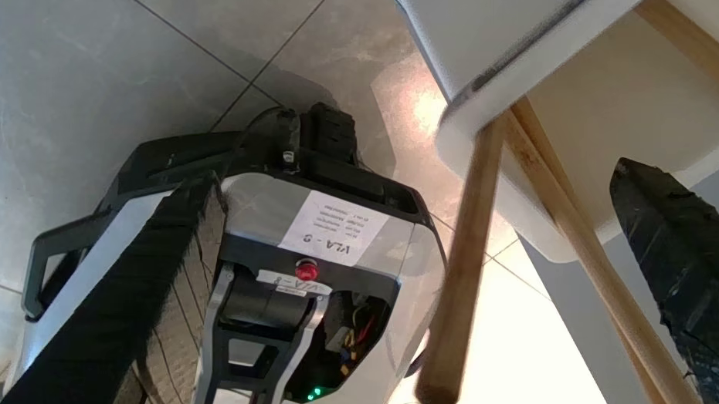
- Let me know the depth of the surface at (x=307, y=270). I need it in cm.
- 63.1 centimeters.
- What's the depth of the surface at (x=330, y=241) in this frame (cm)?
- 60.3 centimeters.
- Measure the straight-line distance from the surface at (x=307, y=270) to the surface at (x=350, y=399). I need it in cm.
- 34.7 centimeters.
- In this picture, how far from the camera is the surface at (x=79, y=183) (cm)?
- 80.5 centimeters.
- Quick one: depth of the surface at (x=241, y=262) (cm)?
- 62.4 centimeters.
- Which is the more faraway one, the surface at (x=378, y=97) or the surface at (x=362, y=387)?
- The surface at (x=362, y=387).
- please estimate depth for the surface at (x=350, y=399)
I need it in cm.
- 86.1 centimeters.
